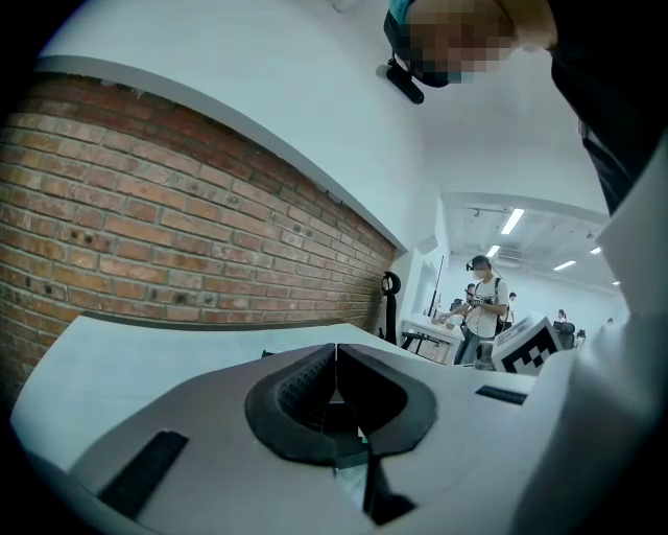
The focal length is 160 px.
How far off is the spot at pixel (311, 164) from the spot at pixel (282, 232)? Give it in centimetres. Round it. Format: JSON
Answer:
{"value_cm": 29}
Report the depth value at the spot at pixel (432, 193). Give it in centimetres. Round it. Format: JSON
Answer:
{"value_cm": 137}
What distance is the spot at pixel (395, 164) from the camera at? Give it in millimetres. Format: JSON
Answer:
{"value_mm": 975}
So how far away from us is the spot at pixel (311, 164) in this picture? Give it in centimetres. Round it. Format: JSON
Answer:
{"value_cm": 52}
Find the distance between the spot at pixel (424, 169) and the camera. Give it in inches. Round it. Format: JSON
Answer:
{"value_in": 59}
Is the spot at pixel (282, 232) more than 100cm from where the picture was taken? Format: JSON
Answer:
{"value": false}
